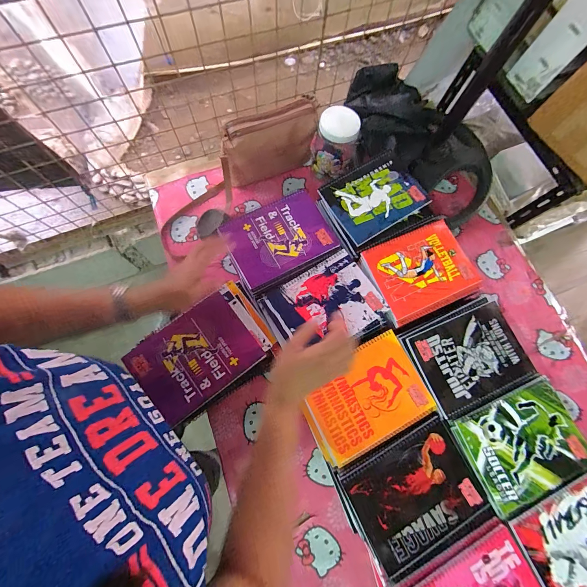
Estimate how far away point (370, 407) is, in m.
0.476
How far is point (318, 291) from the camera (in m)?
0.512
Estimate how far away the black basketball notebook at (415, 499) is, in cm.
44.0
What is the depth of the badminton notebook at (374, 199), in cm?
57.9
